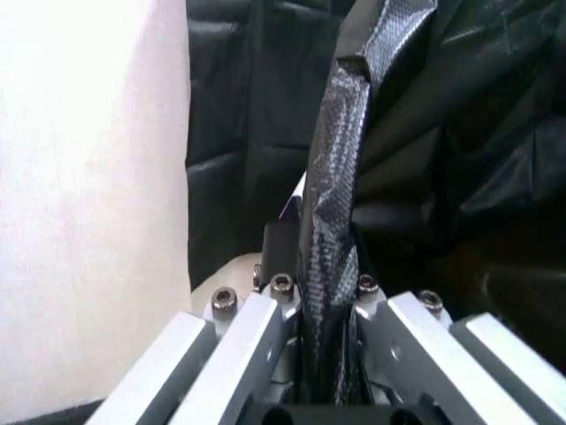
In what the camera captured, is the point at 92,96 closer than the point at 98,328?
Yes

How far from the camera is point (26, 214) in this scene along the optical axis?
0.292m

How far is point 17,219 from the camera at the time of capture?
0.951 feet

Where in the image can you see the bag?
[334,186]

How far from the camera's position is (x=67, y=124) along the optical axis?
28.0cm

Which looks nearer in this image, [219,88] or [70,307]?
[219,88]

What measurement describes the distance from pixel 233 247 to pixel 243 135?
0.105 metres

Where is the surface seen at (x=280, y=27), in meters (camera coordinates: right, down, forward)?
(0.000, -0.149, 0.300)

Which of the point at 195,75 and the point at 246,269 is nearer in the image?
the point at 195,75

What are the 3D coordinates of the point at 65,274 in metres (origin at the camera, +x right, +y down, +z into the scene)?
(-0.249, 0.051, 0.323)

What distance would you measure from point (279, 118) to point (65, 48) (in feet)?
0.694

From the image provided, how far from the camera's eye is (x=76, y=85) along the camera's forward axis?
0.897ft

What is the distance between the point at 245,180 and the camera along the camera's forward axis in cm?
31.9

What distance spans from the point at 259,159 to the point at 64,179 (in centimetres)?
20.5

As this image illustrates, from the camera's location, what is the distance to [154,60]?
0.951 ft

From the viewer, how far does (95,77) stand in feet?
0.908

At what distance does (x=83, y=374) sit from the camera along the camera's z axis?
0.370 m

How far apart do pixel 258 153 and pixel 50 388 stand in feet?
1.142
